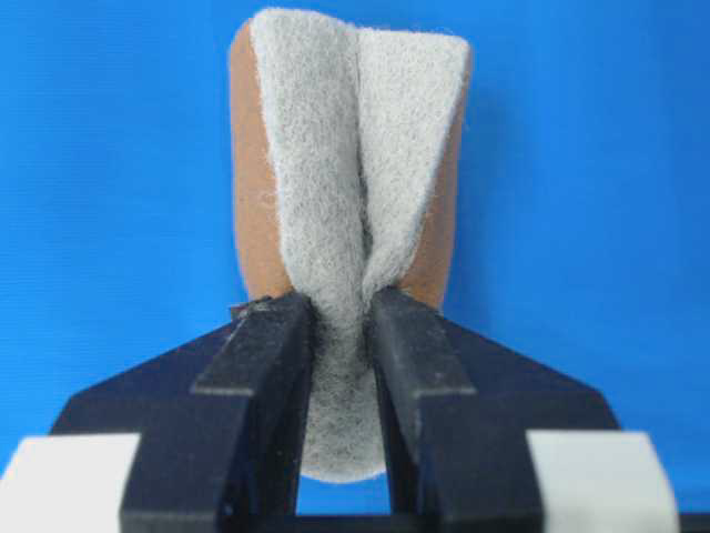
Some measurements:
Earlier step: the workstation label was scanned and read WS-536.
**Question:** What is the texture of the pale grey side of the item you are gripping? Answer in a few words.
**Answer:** fuzzy and fibrous

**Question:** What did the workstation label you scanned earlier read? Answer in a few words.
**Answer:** WS-536

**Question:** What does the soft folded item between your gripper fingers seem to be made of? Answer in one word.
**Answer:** fabric

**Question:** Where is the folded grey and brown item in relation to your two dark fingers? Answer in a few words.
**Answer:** pinched between them

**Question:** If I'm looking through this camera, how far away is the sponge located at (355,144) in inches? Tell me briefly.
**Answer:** 6.2in, roughly.

